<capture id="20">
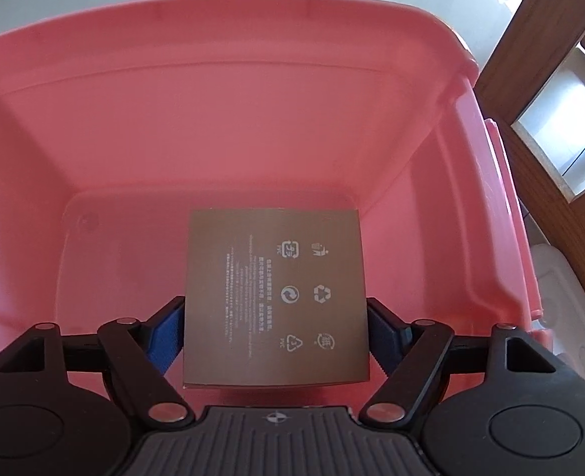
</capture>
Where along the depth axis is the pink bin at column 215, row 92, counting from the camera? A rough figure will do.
7 inches
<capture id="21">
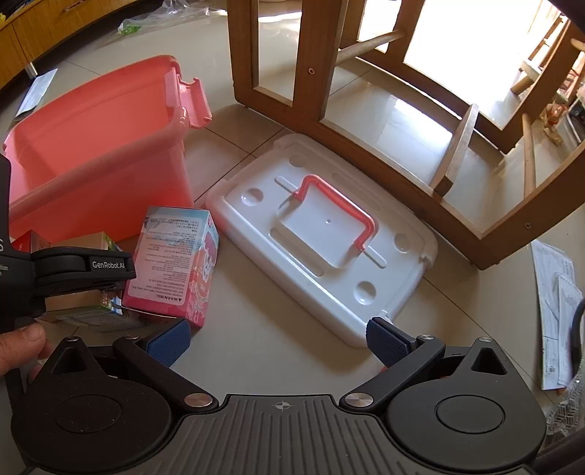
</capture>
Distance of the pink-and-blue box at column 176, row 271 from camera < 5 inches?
no
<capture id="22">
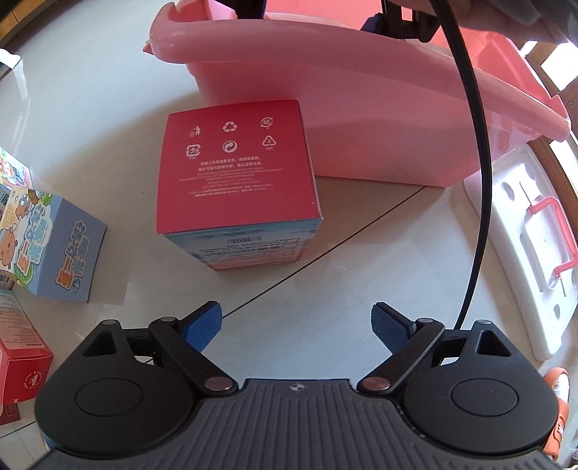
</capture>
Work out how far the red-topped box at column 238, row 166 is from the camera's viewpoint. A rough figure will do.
4 inches
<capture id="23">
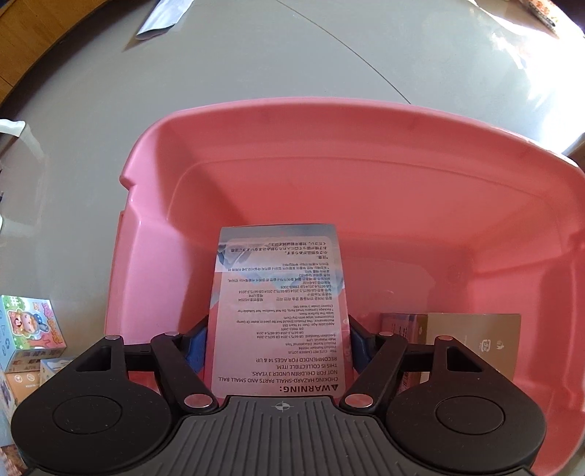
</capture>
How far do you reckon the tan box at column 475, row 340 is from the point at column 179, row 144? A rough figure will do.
7 inches
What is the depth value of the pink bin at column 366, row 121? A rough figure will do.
4 inches
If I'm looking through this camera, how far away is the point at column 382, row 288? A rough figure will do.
9 inches
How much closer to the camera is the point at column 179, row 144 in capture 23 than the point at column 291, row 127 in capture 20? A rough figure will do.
3 inches
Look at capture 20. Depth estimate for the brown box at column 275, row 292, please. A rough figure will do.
5 inches
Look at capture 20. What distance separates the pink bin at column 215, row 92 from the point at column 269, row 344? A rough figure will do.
5 inches
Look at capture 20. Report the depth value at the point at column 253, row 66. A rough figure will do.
6 inches
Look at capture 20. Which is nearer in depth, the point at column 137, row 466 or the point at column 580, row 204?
the point at column 137, row 466
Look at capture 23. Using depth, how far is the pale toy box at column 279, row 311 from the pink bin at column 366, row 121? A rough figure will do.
4 inches
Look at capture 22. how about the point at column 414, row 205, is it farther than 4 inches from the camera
yes
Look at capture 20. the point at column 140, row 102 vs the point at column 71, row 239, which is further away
the point at column 71, row 239
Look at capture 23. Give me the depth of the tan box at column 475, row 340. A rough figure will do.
4 inches
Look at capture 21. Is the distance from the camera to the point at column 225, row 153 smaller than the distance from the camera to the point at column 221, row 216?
no
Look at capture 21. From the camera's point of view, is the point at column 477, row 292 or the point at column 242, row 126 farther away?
the point at column 242, row 126
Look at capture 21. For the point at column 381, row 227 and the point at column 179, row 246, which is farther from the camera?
the point at column 381, row 227
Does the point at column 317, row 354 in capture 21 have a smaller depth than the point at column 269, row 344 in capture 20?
no
